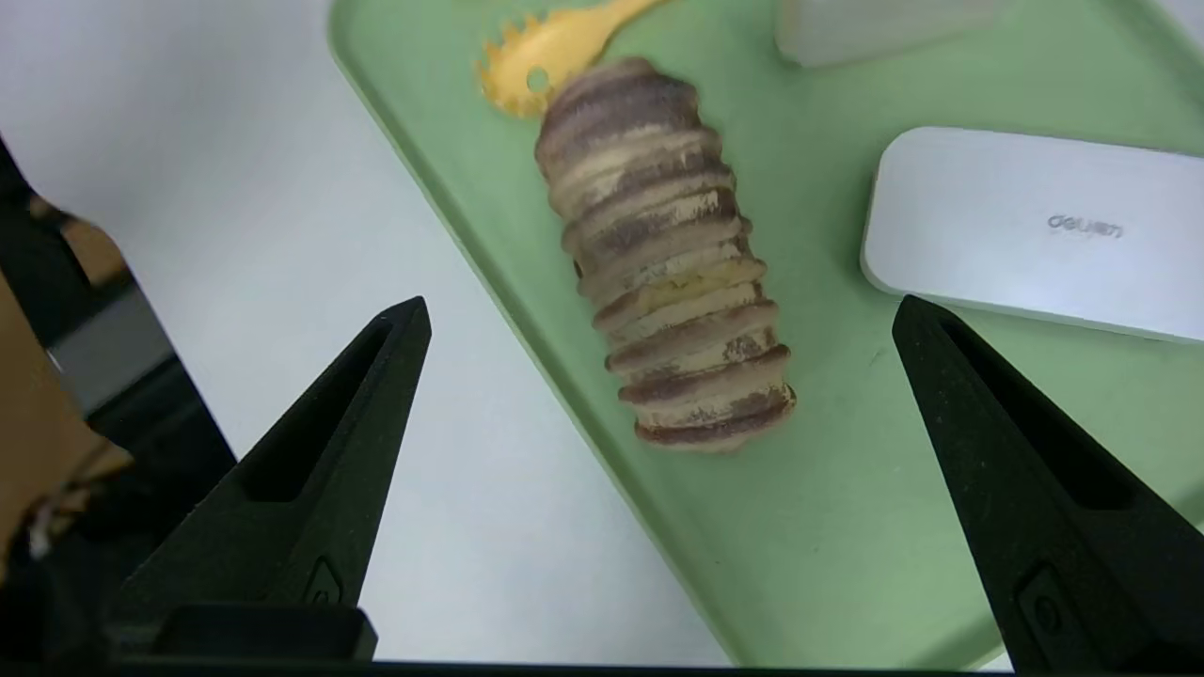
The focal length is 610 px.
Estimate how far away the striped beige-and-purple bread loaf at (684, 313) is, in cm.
23.3
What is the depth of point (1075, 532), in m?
0.07
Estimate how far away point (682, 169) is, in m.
0.22
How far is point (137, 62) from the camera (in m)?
0.30
